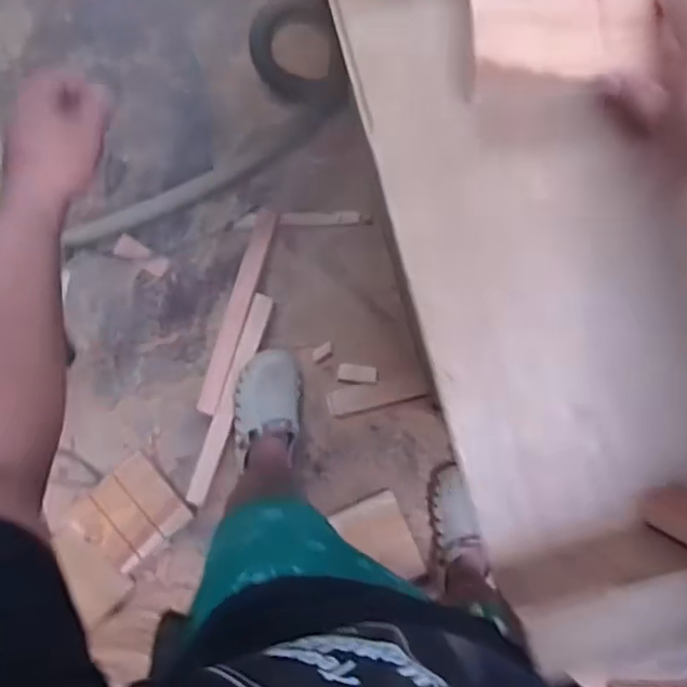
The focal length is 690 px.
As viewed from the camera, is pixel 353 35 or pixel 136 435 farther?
pixel 136 435

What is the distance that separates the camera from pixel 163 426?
4.612ft

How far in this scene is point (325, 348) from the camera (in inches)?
54.27

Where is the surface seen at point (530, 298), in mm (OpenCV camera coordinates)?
(135, -32, 496)

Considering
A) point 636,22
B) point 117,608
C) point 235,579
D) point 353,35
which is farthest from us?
point 117,608

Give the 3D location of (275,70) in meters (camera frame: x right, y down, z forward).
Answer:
(-0.138, -0.551, 1.429)

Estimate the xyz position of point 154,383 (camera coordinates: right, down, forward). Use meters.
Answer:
(-0.382, 0.082, 1.399)

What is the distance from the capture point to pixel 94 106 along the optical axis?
0.551 meters

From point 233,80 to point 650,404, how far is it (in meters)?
1.173

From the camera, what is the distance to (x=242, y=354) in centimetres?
135.4

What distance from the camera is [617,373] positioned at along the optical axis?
1.637 ft

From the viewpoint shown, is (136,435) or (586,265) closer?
(586,265)

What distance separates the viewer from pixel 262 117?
1.438m

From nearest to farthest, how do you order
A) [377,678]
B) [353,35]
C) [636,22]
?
[377,678] → [636,22] → [353,35]

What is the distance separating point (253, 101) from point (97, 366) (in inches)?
24.47

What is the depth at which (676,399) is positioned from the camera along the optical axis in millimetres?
504

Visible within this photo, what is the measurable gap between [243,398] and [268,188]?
41.7 centimetres

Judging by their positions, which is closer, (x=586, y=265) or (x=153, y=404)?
(x=586, y=265)

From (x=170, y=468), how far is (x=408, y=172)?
3.478 ft

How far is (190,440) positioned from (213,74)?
74.1 cm

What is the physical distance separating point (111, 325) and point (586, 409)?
3.593 feet

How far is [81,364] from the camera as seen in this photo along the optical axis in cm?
139.4

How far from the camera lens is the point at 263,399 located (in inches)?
51.98
